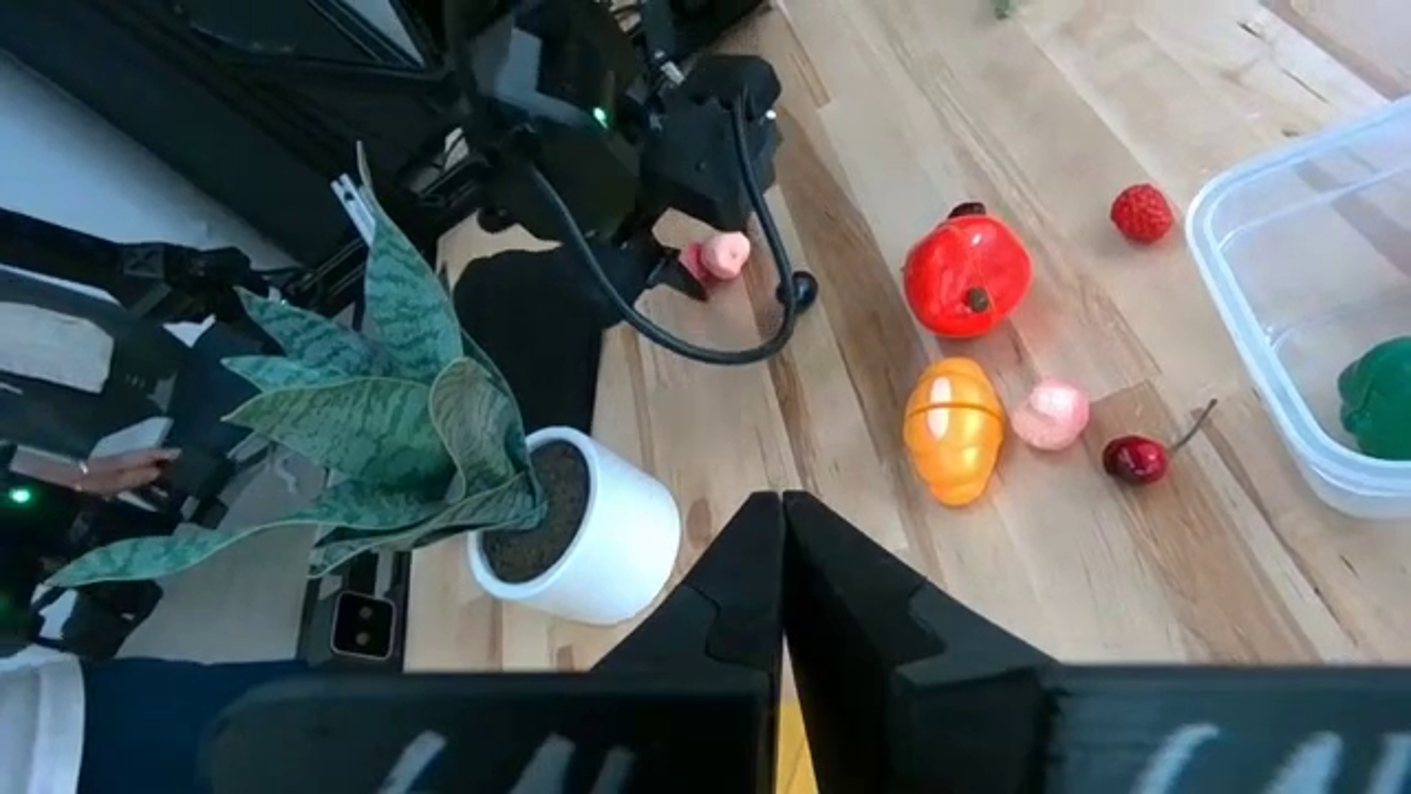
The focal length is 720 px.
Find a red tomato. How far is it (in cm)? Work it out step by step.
Position in the image: (966, 263)
Opposite edges: (915, 317), (1017, 236)
Apparent span = sqrt((1017 - 915)^2 + (317 - 236)^2) = 130 px
True span ≈ 6.0 cm
Distance from the camera = focal length * true span / apparent span = 720 * 6.0 / 130 = 33.2 cm
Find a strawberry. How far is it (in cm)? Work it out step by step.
Position in the image: (1143, 217)
Opposite edges: (1122, 193), (1164, 235)
Apparent span = sqrt((1164 - 1122)^2 + (235 - 193)^2) = 59 px
True span ≈ 2.8 cm
Distance from the camera = focal length * true span / apparent span = 720 * 2.8 / 59 = 34.2 cm
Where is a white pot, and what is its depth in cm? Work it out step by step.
Position in the image: (605, 581)
Opposite edges: (542, 607), (625, 462)
Apparent span = sqrt((625 - 542)^2 + (607 - 462)^2) = 167 px
True span ≈ 8.7 cm
Distance from the camera = focal length * true span / apparent span = 720 * 8.7 / 167 = 37.5 cm
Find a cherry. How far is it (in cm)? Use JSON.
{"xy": [1134, 455], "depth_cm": 29.0}
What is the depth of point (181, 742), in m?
0.527
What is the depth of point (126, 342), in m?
1.860
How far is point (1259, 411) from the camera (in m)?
0.290
